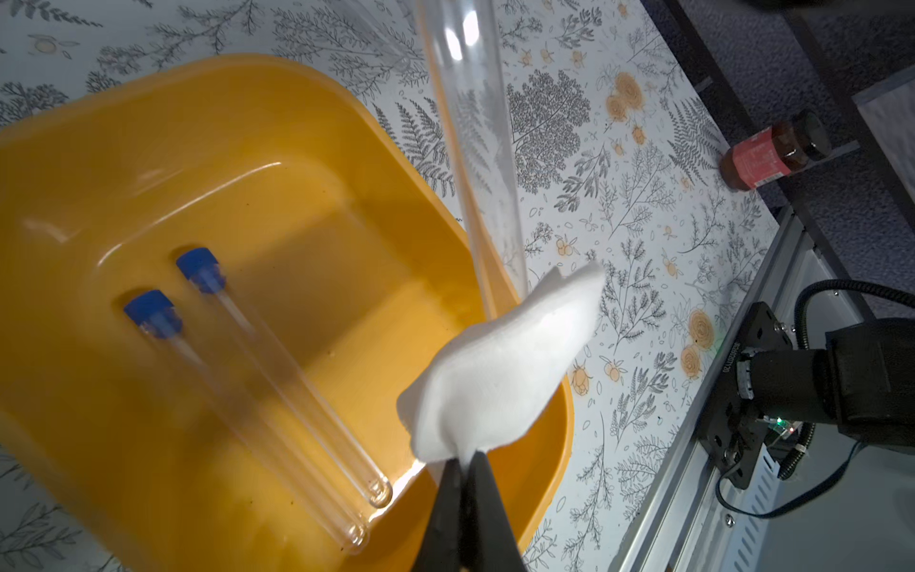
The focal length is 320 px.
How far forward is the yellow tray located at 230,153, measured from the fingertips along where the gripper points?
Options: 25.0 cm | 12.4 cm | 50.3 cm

12.4 cm

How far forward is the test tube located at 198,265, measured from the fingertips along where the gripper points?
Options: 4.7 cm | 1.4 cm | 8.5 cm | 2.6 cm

8.5 cm

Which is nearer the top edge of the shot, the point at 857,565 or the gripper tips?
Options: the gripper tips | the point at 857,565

the gripper tips

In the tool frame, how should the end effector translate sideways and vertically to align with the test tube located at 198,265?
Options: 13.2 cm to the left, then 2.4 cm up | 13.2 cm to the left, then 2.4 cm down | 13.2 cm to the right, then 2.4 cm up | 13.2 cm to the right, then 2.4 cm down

13.2 cm to the left, then 2.4 cm up

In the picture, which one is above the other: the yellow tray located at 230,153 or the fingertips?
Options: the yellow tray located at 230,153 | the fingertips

the yellow tray located at 230,153

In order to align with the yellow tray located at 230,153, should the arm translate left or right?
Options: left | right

left

